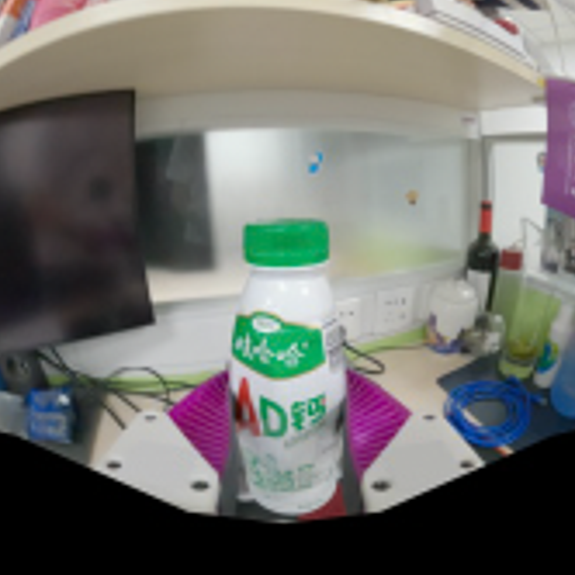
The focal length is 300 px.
For the dark monitor screen at (29, 219) and the surface at (199, 247), which is farther from the camera? Reply in plain English.
Depth comparison of the dark monitor screen at (29, 219) and the surface at (199, 247): the farther is the surface at (199, 247).
If I'm looking through this camera, how far away is the surface at (275, 192)? Reply in plain English.
The range from the camera to the surface at (275, 192) is 0.464 m.
depth from camera for the glossy white shelf underside at (226, 60)
Reply in plain English.
The glossy white shelf underside at (226, 60) has a depth from the camera of 0.255 m.
Distance of the surface at (400, 344) from camera < 0.81 m?
yes
Give the depth of the surface at (192, 29) relative to the camera. Reply in plain English.
Measured from the camera, the surface at (192, 29) is 0.171 m away.
